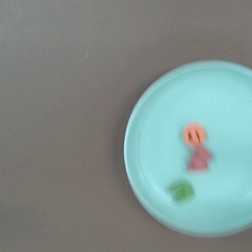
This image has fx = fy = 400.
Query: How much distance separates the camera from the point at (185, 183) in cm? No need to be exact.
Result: 47
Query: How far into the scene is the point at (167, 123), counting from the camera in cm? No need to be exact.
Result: 46
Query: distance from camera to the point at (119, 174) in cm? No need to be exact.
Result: 48
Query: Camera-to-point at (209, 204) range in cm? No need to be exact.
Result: 47
